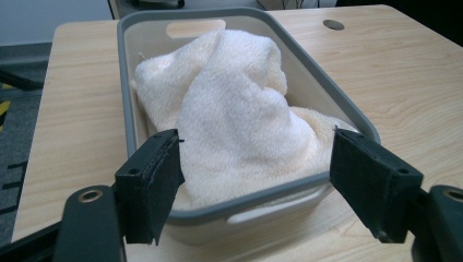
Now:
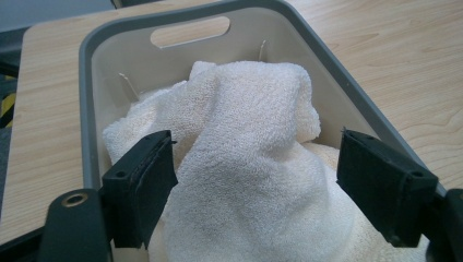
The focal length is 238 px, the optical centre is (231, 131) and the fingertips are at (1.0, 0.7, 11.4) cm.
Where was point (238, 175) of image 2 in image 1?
[229, 85]
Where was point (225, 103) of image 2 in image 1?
[224, 44]
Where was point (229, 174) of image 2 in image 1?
[224, 85]
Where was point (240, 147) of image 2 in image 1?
[232, 67]
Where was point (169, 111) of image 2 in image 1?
[186, 53]
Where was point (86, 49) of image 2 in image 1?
[122, 25]
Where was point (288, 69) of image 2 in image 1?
[264, 38]
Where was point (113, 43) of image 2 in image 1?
[139, 27]
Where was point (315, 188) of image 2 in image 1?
[279, 106]
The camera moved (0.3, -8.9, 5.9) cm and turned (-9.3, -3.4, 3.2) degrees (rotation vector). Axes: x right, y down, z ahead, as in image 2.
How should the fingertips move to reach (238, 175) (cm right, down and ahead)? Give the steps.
Same point in image 1: (229, 85)
Lens distortion: small
With the camera's turn undone = (229, 85) rotated by (9.3, 3.4, -3.2) degrees = (240, 43)
Parallax in y = 43 − 175 = -132 px
Pixels from centre = 43 − 131 = -88 px
Depth = (focal length × move down − pixels from centre × move ahead) ÷ parallax = (238 × (-8.9) − (-88) × 5.9) ÷ (-132) = (-2118.2 − (-519.2)) ÷ (-132) = -1599 ÷ (-132) = 12.1 cm
Right of the camera = (x − centre x) × depth ÷ focal length = (238 − 231) × 12.1 ÷ 238 = 0.4 cm
Down from the camera = (y − centre y) × depth ÷ focal length = (175 − 131) × 12.1 ÷ 238 = 2.2 cm
Offset = (right, down, depth) − fingertips = (0.4, 2.2, 12.1) − (1.0, 0.7, 11.4) = (-0.6, 1.5, 0.7) cm
Would the fingertips close on that exact spot? maybe
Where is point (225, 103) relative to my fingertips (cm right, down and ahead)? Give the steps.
Same point in image 1: (224, 44)
Lens distortion: small
With the camera's turn undone = (224, 44) rotated by (9.3, 3.4, -3.2) degrees = (232, -3)
Parallax in y = -3 − 103 = -106 px
Pixels from centre = -3 − 131 = -134 px
Depth = (focal length × move down − pixels from centre × move ahead) ÷ parallax = (238 × (-8.9) − (-134) × 5.9) ÷ (-106) = (-2118.2 − (-790.6)) ÷ (-106) = -1327.6 ÷ (-106) = 12.5 cm
Right of the camera = (x − centre x) × depth ÷ focal length = (225 − 231) × 12.5 ÷ 238 = -0.3 cm
Down from the camera = (y − centre y) × depth ÷ focal length = (103 − 131) × 12.5 ÷ 238 = -1.5 cm
Offset = (right, down, depth) − fingertips = (-0.3, -1.5, 12.5) − (1.0, 0.7, 11.4) = (-1.3, -2.2, 1.1) cm
Would the fingertips close on that exact spot? no
